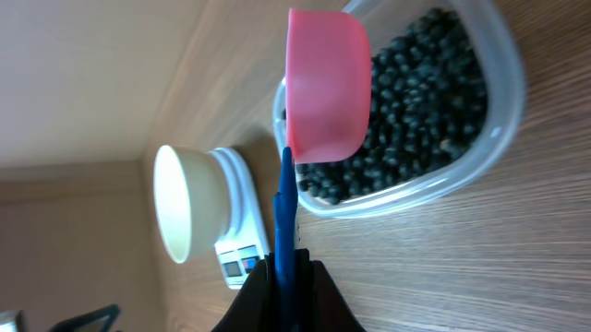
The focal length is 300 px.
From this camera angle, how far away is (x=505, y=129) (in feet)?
0.397

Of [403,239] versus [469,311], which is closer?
[469,311]

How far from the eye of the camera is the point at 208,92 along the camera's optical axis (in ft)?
1.767

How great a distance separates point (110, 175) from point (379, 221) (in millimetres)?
1088

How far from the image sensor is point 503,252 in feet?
0.616

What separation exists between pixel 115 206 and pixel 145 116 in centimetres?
41.0

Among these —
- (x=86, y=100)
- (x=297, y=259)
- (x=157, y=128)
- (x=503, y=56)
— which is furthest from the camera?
(x=157, y=128)

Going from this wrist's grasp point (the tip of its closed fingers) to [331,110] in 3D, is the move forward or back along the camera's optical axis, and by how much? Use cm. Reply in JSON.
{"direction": "forward", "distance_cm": 2.7}

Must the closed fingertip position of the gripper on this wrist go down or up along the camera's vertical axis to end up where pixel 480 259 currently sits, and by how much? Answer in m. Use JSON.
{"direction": "down", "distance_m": 0.028}

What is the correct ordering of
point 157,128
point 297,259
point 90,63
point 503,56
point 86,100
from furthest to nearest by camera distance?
point 157,128 → point 86,100 → point 90,63 → point 503,56 → point 297,259

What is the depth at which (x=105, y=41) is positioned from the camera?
0.544m

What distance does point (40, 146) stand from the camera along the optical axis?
845 mm

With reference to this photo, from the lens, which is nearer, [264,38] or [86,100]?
[264,38]

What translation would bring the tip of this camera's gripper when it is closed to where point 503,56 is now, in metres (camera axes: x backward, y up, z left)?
(-0.023, 0.078, -0.084)

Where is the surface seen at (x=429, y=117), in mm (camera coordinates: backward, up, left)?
(-178, 29, -82)

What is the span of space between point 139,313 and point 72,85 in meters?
0.764

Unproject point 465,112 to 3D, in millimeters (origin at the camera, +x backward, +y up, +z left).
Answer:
(-166, 30, -97)

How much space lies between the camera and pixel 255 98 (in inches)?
16.18

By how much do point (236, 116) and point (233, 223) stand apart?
16.2 centimetres

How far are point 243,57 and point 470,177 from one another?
0.364 meters

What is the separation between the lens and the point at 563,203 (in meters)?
0.162

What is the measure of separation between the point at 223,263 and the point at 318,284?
46.0 cm

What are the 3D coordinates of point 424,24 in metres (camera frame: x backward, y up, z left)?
(-0.177, 0.084, -0.079)

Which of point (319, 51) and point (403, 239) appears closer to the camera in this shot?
point (319, 51)

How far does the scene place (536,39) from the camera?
0.542 feet

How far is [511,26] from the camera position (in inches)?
6.84

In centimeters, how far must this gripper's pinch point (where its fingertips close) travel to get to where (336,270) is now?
23.5
